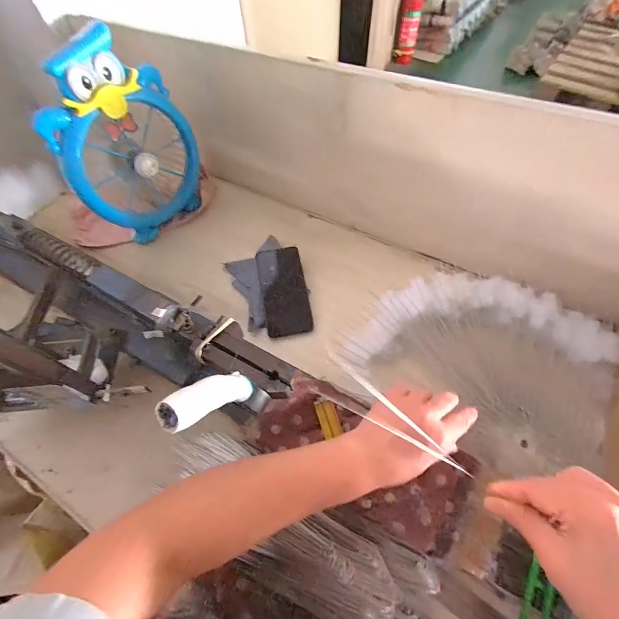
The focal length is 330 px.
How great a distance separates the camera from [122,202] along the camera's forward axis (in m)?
0.624

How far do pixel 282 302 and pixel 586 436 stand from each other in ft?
1.526

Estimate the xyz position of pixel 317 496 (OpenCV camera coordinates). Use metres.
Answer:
(0.007, 0.165, 0.295)

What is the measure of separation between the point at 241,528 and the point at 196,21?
4.920 feet

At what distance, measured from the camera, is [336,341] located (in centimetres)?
52.4

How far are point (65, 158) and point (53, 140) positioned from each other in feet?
0.086

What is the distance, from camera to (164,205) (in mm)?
709

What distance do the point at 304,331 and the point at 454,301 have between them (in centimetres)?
23.7

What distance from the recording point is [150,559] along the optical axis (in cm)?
23.0

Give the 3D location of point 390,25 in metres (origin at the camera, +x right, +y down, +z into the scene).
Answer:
(0.515, -1.808, 2.126)

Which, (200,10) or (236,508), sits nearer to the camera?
(236,508)

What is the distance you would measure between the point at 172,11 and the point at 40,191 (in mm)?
706

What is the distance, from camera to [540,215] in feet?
1.610

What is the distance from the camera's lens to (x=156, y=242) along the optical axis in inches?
26.65

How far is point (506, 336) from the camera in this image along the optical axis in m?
0.483

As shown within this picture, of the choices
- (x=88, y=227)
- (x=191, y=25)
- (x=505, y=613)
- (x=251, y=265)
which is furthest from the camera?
(x=191, y=25)

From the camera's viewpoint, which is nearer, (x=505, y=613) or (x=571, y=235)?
(x=505, y=613)

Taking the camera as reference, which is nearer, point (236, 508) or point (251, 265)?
point (236, 508)

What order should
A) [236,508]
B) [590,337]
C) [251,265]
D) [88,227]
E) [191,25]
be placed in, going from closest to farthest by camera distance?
[236,508] → [590,337] → [251,265] → [88,227] → [191,25]

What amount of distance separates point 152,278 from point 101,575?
462 mm

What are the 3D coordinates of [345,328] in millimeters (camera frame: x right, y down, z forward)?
(58, 30, 534)

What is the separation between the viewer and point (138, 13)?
0.938 meters

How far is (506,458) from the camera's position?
43.3cm
